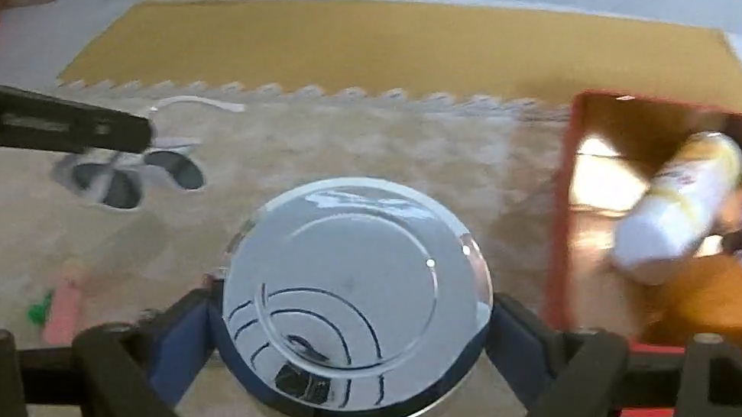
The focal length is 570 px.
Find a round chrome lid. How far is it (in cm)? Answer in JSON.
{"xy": [359, 290], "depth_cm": 12.2}
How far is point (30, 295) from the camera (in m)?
0.327
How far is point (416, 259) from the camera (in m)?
0.124
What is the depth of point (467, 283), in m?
0.121
